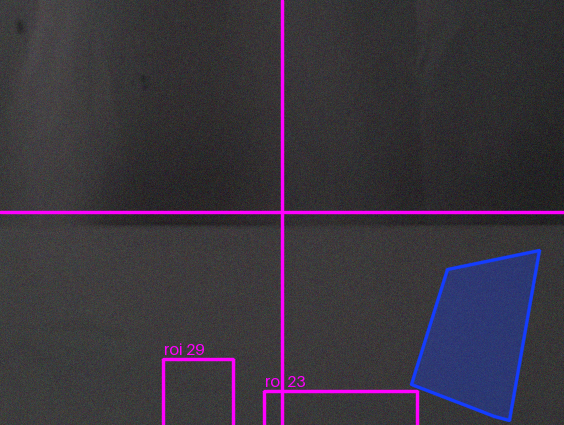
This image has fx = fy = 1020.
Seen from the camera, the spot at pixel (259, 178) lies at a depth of 29 in.
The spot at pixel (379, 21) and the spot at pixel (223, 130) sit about 5 in from each other.
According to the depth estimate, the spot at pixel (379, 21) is 27 in from the camera.
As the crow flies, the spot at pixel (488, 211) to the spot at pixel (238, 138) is 7 in.
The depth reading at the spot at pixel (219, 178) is 29 in.
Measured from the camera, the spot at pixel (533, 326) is 21 in away.
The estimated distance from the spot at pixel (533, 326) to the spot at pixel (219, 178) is 11 in.
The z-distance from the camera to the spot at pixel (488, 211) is 28 in.
